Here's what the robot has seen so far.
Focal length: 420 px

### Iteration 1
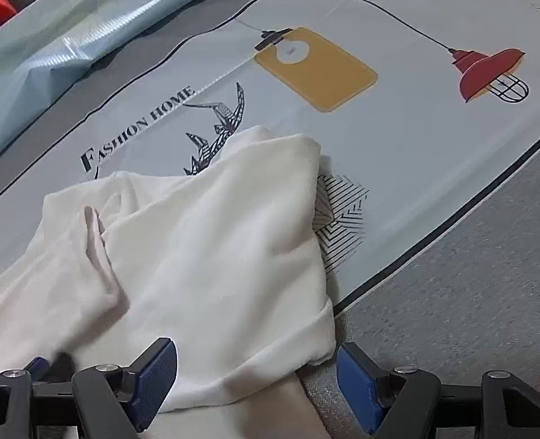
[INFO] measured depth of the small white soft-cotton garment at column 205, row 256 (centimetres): 24.1
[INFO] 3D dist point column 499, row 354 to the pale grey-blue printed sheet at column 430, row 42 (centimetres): 25.8
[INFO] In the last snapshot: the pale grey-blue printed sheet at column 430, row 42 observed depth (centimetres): 32.0

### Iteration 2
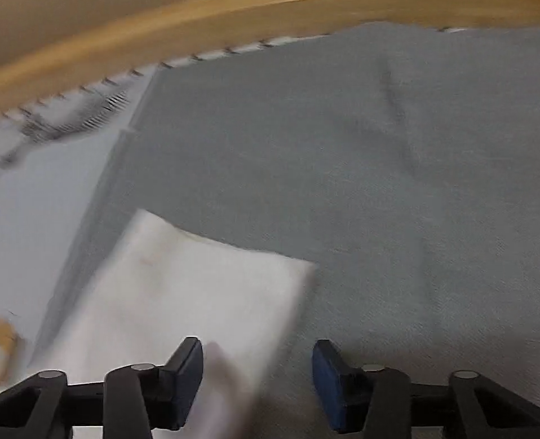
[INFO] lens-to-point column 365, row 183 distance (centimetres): 22.4
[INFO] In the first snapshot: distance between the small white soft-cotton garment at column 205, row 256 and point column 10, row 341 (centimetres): 18.5

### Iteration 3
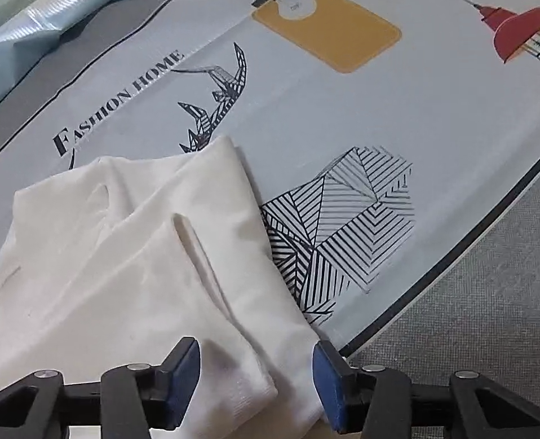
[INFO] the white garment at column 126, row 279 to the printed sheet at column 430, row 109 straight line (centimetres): 18.9
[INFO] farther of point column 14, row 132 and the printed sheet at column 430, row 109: point column 14, row 132
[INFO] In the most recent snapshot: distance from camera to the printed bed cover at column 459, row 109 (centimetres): 22.5
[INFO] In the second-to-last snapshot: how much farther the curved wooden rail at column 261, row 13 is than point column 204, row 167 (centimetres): 8.4
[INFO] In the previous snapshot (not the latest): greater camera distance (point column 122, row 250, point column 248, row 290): point column 122, row 250
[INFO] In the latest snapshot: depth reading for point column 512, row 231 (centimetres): 18.6
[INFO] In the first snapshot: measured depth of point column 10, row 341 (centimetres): 27.7
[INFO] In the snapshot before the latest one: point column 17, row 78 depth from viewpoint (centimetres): 42.2
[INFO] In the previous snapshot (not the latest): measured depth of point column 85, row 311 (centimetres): 21.0
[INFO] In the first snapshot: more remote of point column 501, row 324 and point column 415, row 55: point column 415, row 55
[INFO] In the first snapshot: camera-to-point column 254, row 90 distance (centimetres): 34.7
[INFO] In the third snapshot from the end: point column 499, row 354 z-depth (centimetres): 18.9
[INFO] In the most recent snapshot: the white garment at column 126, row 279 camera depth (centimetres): 18.0
